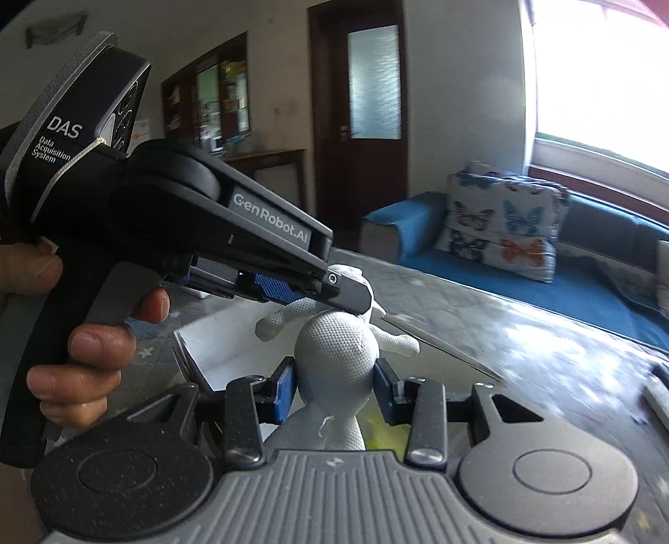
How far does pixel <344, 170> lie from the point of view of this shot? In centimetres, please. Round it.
Around 244 centimetres
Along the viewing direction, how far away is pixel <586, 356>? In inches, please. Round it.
Around 12 inches
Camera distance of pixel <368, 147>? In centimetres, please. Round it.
Around 223 centimetres
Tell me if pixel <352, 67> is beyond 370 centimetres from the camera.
No
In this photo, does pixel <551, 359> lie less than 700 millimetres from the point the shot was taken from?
Yes
